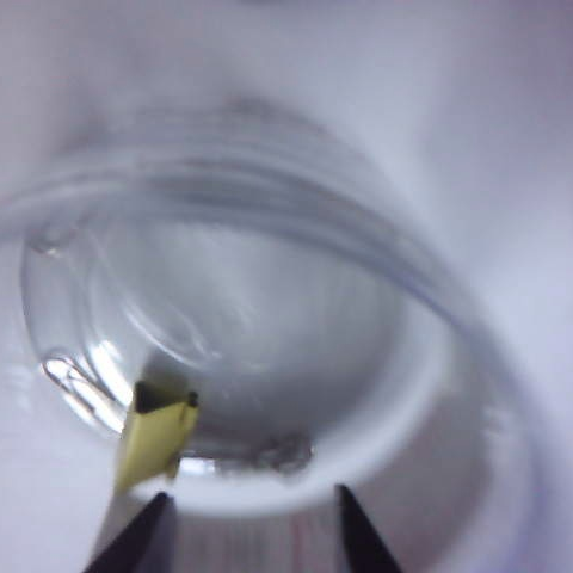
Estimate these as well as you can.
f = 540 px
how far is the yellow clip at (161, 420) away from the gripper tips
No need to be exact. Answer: 4 centimetres
